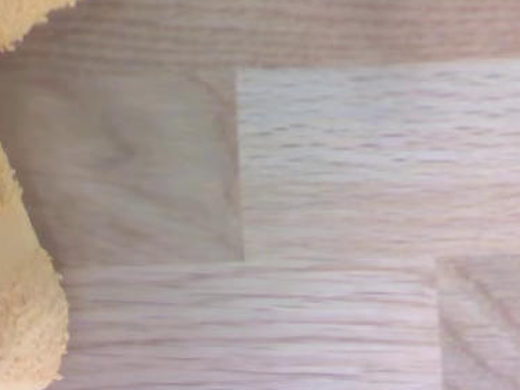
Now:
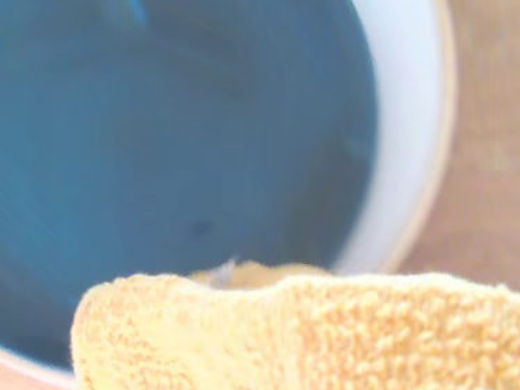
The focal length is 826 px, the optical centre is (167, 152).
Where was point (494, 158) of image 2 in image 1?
out of view
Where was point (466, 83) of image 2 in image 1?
out of view
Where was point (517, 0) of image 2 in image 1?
out of view
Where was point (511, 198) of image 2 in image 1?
out of view
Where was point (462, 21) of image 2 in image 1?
out of view
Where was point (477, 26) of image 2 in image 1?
out of view
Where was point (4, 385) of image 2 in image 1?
out of view
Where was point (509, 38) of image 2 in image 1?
out of view
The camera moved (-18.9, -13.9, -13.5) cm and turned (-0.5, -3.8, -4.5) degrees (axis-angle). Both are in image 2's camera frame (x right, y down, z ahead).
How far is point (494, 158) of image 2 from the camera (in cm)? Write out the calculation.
In image 1: out of view, so can't triangulate
Depth ≈ 36.0 cm
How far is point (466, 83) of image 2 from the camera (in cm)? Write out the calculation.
In image 1: out of view, so can't triangulate
Depth ≈ 36.1 cm
